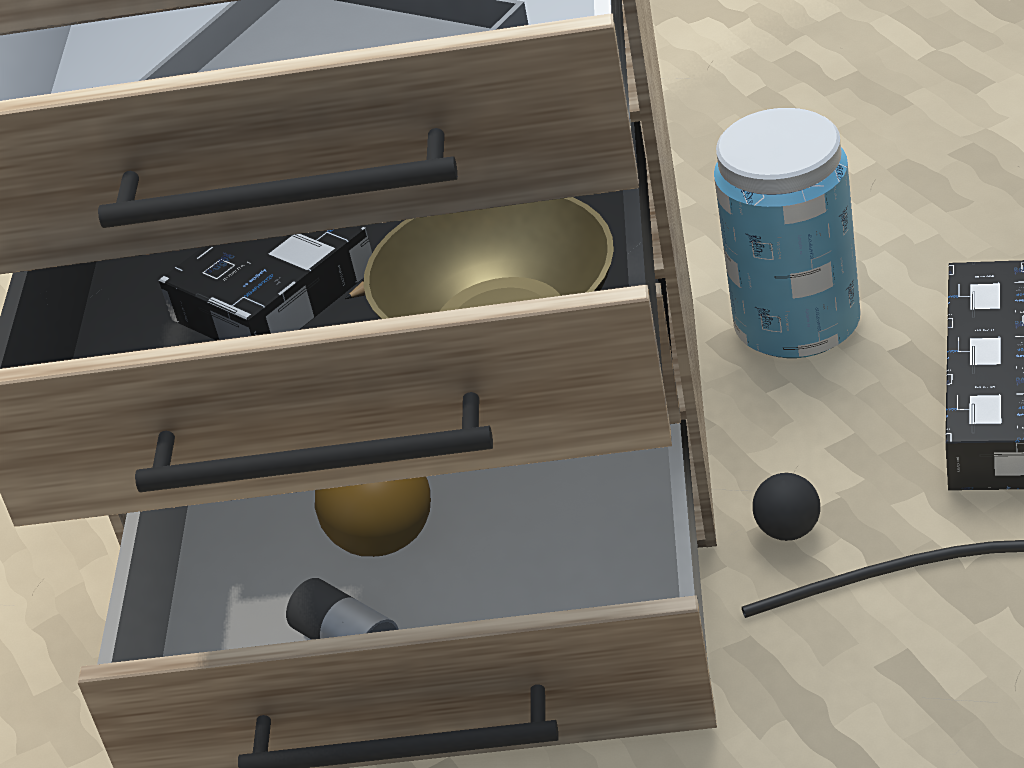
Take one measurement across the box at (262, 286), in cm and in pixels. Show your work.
Actual size ≈ 10.8 cm
Opposite edges: (165, 300), (363, 273)
Apparent size = √((363 - 165)² + (300 - 273)²) = 200 px
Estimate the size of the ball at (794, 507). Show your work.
Actual size ≈ 3.9 cm
Opposite edges: (752, 507), (820, 507)
Apparent size = 820 - 752 = 68 px
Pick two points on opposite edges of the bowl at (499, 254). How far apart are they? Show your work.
Actual size ≈ 13.0 cm
Opposite edges: (364, 272), (612, 240)
Apparent size = √((612 - 364)² + (272 - 240)²) = 250 px
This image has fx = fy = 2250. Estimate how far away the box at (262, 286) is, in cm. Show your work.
Distance from the camera = focal length × actual size / apparent size = 2250 × 10.8 / 200 = 121.5 cm
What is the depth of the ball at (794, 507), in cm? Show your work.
Distance from the camera = focal length × actual size / apparent size = 2250 × 3.9 / 68 = 129.0 cm
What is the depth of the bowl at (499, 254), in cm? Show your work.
Distance from the camera = focal length × actual size / apparent size = 2250 × 13.0 / 250 = 117.0 cm
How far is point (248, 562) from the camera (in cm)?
137.5
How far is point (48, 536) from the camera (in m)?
1.438
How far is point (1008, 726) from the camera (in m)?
1.191
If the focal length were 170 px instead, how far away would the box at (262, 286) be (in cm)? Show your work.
Distance from the camera = focal length × actual size / apparent size = 170 × 10.8 / 200 = 9.2 cm
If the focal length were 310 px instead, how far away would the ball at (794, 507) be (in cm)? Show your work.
Distance from the camera = focal length × actual size / apparent size = 310 × 3.9 / 68 = 17.8 cm
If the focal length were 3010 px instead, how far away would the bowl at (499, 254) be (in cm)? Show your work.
Distance from the camera = focal length × actual size / apparent size = 3010 × 13.0 / 250 = 156.5 cm
